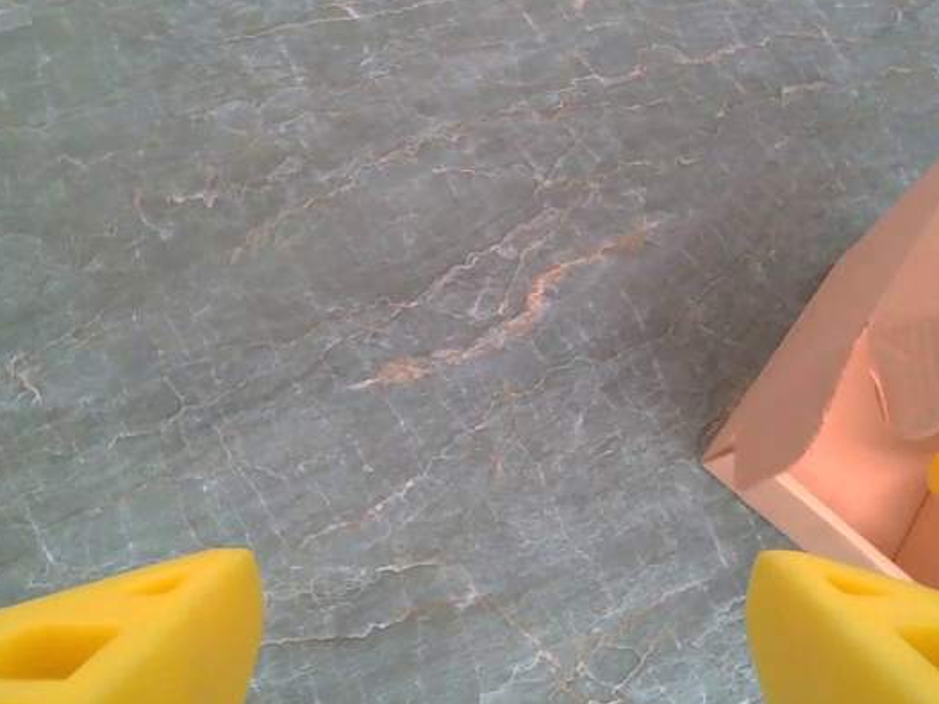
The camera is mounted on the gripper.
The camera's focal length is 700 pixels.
Along the approach direction, how far must the gripper still advance to reach the salmon paper box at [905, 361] (centimeters)? A rough figure will do.
13 centimetres.
Does the salmon paper box appear on the left or right relative to the tool tip?
Right.
